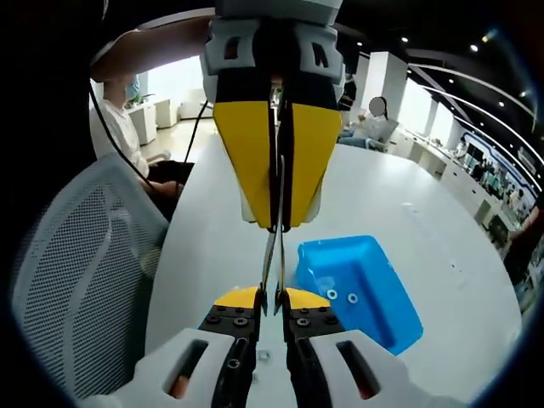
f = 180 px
pixel (x=314, y=285) depth from viewpoint: 17.2 cm
pixel (x=257, y=296) depth from viewpoint: 9.1 cm
depth of pixel (x=190, y=109): 350.9 cm
pixel (x=335, y=132) vs pixel (x=184, y=133) nearer camera: pixel (x=335, y=132)
estimated depth of pixel (x=236, y=331): 5.9 cm
lens-to-pixel (x=365, y=232) distance: 31.7 cm
